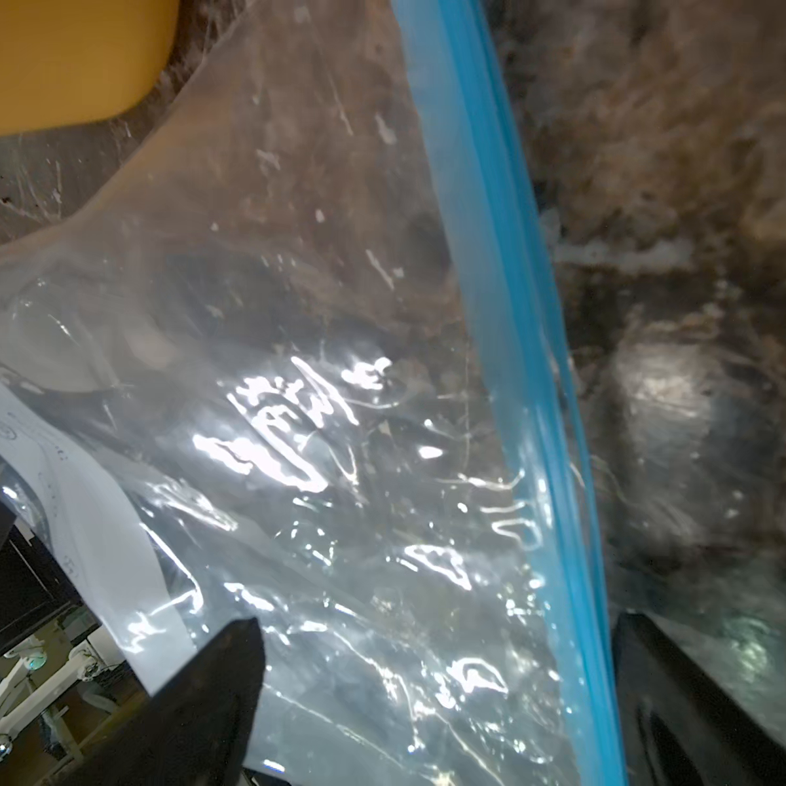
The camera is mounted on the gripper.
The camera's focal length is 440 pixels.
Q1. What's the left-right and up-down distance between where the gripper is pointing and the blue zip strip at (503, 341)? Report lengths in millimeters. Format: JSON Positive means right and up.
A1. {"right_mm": 13, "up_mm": 55}

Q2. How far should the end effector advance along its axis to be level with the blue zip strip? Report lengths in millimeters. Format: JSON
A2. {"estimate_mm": 24}

